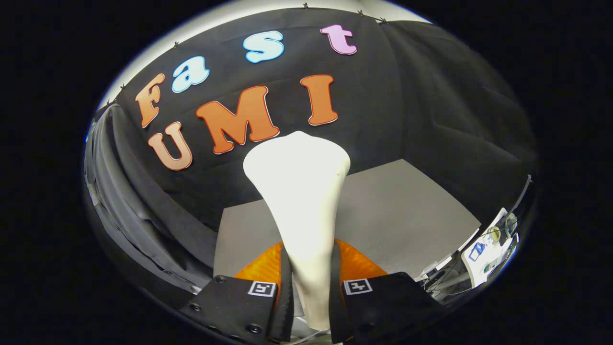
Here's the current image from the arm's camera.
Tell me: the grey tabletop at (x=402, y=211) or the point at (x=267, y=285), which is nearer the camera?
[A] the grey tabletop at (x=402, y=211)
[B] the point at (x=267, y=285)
B

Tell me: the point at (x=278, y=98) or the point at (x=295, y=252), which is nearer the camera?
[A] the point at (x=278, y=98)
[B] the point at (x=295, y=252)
B

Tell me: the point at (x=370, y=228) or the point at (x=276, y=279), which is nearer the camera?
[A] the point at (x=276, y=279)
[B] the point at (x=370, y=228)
A

